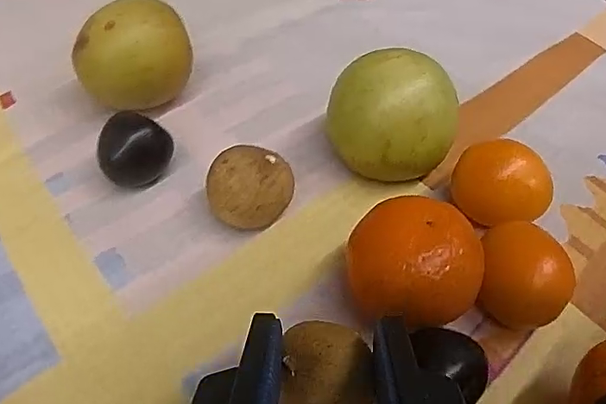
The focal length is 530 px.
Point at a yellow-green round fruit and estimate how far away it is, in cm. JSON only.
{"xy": [134, 55], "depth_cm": 18.4}
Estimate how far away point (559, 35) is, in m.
0.30
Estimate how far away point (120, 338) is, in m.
0.14
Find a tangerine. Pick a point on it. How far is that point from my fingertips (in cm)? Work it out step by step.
Where the fingertips would meet: at (326, 335), depth ≈ 13.1 cm
Tangerine: at (412, 250), depth ≈ 13.7 cm
Forward = object depth - fingertip depth = 13.7 - 13.1 = 0.6 cm
Right of the fingertips ≈ 2.2 cm
Down from the fingertips ≈ -2.1 cm
Distance = √(forward² + right² + down²) = √(0.6² + 2.2² + (-2.1)²) = 3.1 cm
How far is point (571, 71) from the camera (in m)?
0.27
